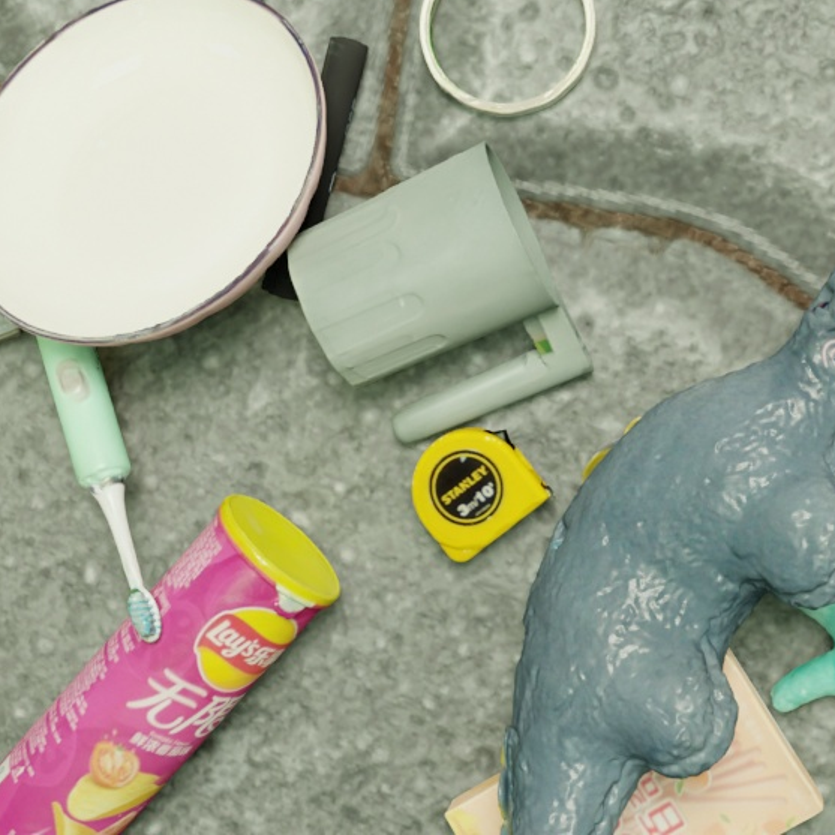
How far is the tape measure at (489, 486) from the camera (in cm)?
65.9
